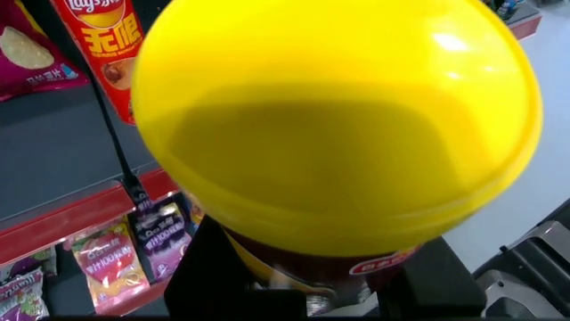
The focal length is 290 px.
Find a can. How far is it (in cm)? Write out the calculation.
Location: (101, 22)
Edge pixels: (89, 64), (143, 32)
Span in the image = sqrt((143 - 89)**2 + (64 - 32)**2) = 63 px
Actual span ~ 6.2 cm
Depth = focal length * actual span / span in the image = 290 * 6.2 / 63 = 28.5 cm
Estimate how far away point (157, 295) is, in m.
0.655
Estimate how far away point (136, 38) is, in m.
0.297
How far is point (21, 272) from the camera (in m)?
0.617
